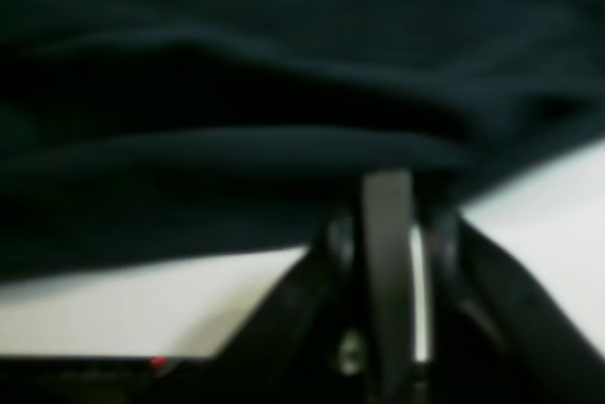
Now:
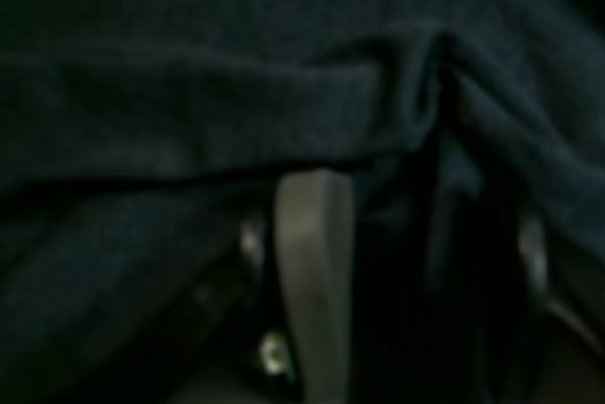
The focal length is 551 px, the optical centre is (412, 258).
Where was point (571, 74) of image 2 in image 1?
out of view
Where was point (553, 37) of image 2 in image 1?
out of view
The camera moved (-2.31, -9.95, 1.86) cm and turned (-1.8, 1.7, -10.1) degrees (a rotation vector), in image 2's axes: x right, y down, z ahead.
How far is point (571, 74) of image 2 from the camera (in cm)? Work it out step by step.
In image 1: out of view, so can't triangulate
Depth by eye: about 12.9 cm
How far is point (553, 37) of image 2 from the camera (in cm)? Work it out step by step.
In image 1: out of view, so can't triangulate
Depth by eye: about 12.9 cm
